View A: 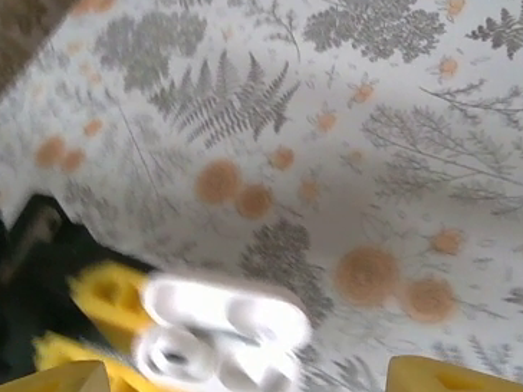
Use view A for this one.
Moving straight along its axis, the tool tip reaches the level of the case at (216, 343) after 8.5 cm.
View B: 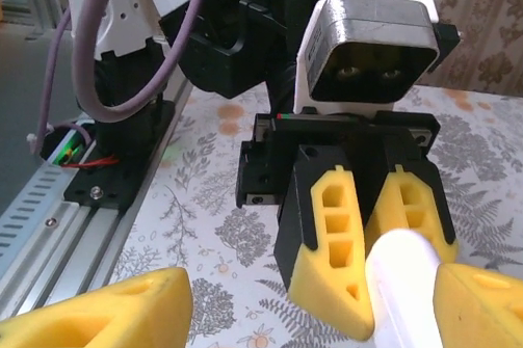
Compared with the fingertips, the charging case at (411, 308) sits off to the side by 3.2 cm right.
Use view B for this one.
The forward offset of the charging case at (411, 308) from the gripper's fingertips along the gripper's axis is 2.3 cm.
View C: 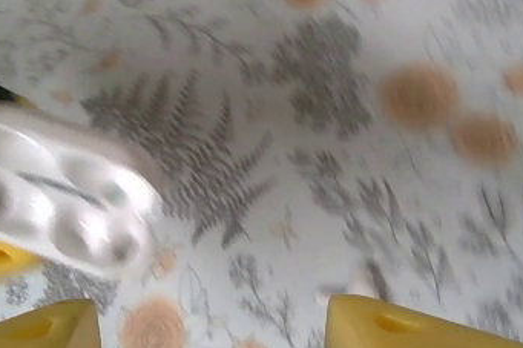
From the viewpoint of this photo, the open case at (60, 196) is 17.6 cm away.
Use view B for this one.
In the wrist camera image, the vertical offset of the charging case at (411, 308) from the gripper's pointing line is 3.4 cm down.
